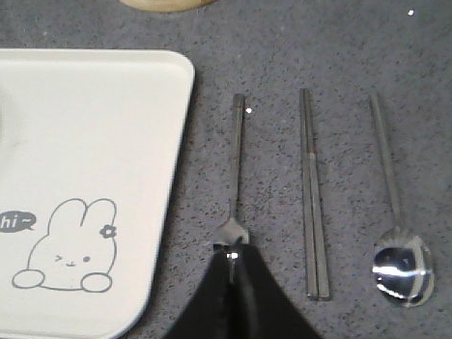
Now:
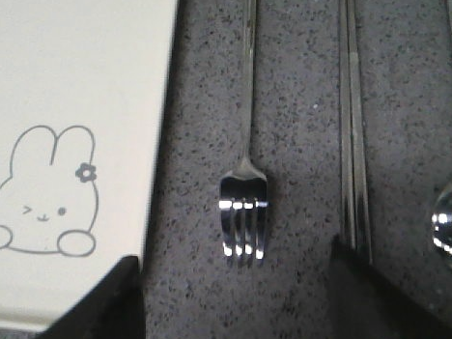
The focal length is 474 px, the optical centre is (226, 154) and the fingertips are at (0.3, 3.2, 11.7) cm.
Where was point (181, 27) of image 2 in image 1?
[186, 136]
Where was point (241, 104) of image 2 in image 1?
[229, 186]
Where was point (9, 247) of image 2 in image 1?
[41, 286]
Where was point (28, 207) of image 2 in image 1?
[59, 256]
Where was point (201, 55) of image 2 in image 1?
[201, 153]
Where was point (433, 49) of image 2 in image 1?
[368, 153]
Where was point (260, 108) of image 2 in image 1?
[244, 189]
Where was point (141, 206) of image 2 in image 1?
[150, 255]
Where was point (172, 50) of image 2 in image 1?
[179, 150]
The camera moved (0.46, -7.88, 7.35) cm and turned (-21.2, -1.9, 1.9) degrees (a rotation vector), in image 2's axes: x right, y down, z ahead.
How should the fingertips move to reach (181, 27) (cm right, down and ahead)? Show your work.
Same point in image 1: (186, 136)
Lens distortion: small
Without the rotation = (186, 136) rotated by (21.2, 1.9, -1.9) degrees = (195, -49)
Disparity in y = -49 − 27 = -76 px
Pixels from centre = -49 − 154 = -203 px
Depth = (focal length × move down − pixels from centre × move ahead) ÷ disparity = (474 × (-7.88) − (-203) × 7.35) ÷ (-76) = (-3735.12 − (-1492.05)) ÷ (-76) = -2243.07 ÷ (-76) = 29.5 cm
Right of the camera = (x − centre x) × depth ÷ focal length = (181 − 226) × 29.5 ÷ 474 = -2.8 cm
Down from the camera = (y − centre y) × depth ÷ focal length = (27 − 154) × 29.5 ÷ 474 = -7.9 cm
From the fingertips = (right, down, depth) − fingertips = (-2.8, -7.9, 29.5) − (0.3, 3.2, 11.7) = (-3.1, -11.1, 17.8) cm
Between the fingers? no
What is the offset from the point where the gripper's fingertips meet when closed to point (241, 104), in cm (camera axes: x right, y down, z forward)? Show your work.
Same point in image 1: (229, 186)
Lens distortion: small
Without the rotation = (229, 186) rotated by (21.2, 1.9, -1.9) degrees = (243, 6)
Disparity in y = 6 − 104 = -98 px
Pixels from centre = 6 − 154 = -148 px
Depth = (focal length × move down − pixels from centre × move ahead) ÷ disparity = (474 × (-7.88) − (-148) × 7.35) ÷ (-98) = (-3735.12 − (-1087.8)) ÷ (-98) = -2647.32 ÷ (-98) = 27.0 cm
Right of the camera = (x − centre x) × depth ÷ focal length = (241 − 226) × 27.0 ÷ 474 = 0.9 cm
Down from the camera = (y − centre y) × depth ÷ focal length = (104 − 154) × 27.0 ÷ 474 = -2.8 cm
From the fingertips = (right, down, depth) − fingertips = (0.9, -2.8, 27.0) − (0.3, 3.2, 11.7) = (0.6, -6.0, 15.3) cm
Between the fingers? no
